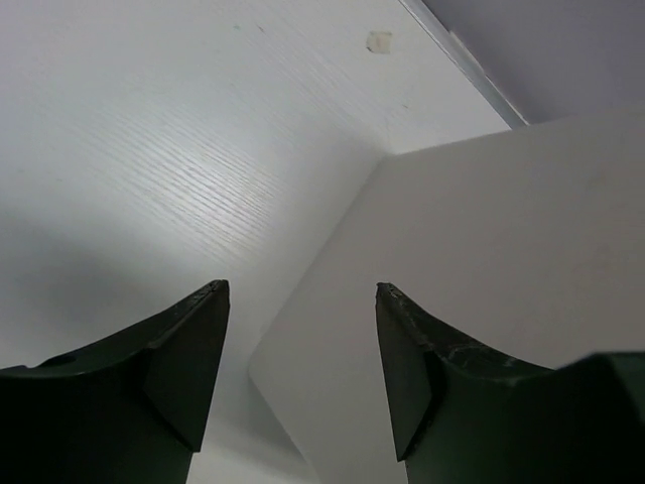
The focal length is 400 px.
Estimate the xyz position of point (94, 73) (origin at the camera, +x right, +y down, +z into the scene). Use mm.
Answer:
(-171, -134, 303)

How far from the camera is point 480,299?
205 mm

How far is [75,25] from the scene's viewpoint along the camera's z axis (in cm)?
29.6

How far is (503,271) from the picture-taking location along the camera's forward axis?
0.667ft

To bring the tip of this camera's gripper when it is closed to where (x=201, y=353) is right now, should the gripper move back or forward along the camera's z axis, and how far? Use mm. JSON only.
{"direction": "back", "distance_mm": 34}

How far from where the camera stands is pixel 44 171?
294mm

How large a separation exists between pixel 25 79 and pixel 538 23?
0.460m

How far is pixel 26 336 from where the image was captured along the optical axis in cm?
29.7

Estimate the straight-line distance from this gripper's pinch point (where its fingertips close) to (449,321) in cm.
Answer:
10.3

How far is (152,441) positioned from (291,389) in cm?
22.1

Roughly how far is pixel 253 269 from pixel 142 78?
184mm

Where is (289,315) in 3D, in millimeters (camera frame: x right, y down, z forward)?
(-23, 63, 360)

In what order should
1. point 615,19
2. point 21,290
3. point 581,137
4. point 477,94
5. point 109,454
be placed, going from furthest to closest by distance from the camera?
point 477,94 > point 615,19 > point 21,290 > point 581,137 > point 109,454

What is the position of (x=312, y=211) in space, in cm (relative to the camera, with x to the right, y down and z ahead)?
(-0.2, -3.3, 38.4)

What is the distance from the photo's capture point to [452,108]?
0.443m

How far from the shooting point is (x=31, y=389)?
0.048 m

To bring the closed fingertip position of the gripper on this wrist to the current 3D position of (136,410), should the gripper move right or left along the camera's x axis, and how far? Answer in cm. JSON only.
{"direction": "left", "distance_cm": 2.9}

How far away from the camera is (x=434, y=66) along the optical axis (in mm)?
430

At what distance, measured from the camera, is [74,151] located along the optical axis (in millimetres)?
301

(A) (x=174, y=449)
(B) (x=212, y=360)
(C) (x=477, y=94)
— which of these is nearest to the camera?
(A) (x=174, y=449)

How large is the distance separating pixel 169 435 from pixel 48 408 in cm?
4.7

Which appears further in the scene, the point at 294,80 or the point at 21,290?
the point at 294,80

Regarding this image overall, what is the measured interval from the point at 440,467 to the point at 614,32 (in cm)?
44.7

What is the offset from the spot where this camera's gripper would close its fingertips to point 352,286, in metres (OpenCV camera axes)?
(0.034, 0.015, 0.158)

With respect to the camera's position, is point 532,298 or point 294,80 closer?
point 532,298

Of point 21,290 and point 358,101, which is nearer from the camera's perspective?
point 21,290

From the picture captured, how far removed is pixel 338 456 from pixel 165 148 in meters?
0.264
